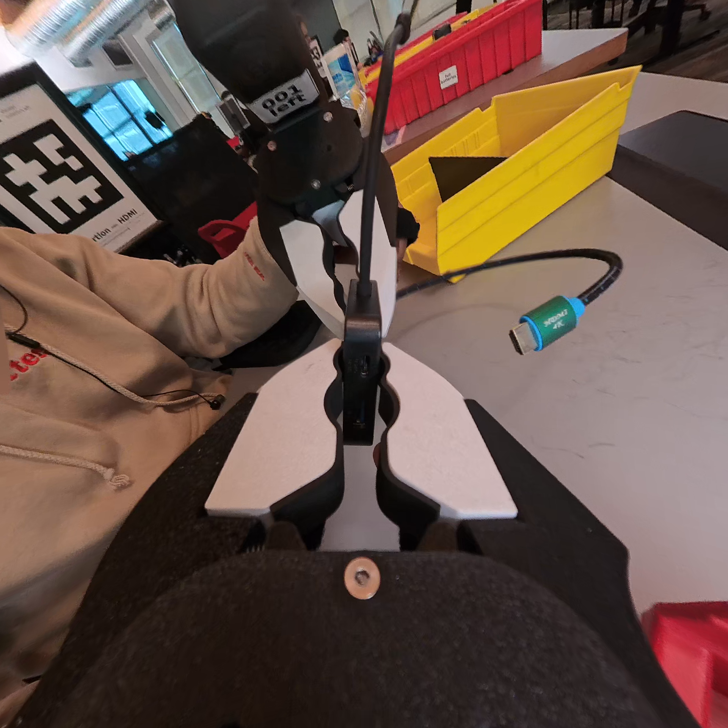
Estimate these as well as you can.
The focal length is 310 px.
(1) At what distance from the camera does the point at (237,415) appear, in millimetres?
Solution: roughly 86 millimetres
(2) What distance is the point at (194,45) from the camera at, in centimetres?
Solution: roughly 12.3 centimetres
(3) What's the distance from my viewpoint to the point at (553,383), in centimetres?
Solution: roughly 24.9 centimetres
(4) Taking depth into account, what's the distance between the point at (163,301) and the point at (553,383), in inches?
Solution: roughly 18.0 inches
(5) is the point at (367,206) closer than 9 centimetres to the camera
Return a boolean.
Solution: false
